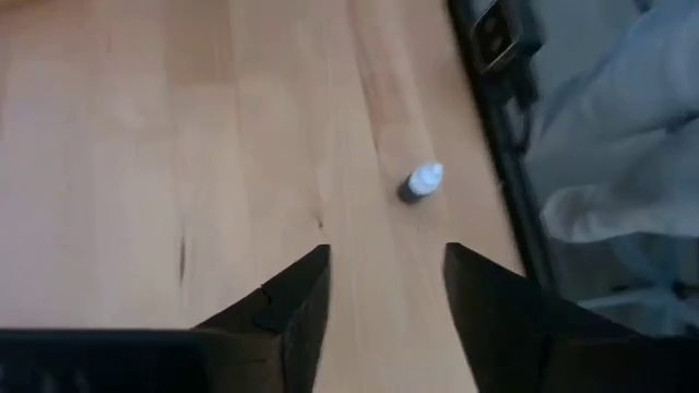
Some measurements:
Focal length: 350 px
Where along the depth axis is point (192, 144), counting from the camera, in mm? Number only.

236

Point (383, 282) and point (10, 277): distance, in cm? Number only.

21.6

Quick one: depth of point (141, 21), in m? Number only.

0.253

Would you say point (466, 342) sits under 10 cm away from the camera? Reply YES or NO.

YES.

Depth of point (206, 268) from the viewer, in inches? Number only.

8.5

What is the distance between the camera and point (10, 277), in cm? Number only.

19.4

